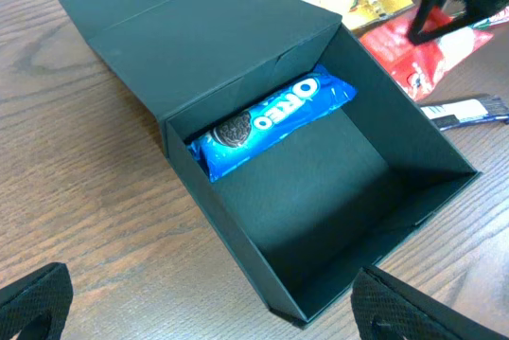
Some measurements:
Would the red packet at (418, 64) be too far for the gripper if its fingertips can move just 0.64 m?

No.

In reach or out of reach: with a 0.6 m straight-line reach from the fingertips, is the blue Oreo packet at (319, 93) within reach?

Yes.

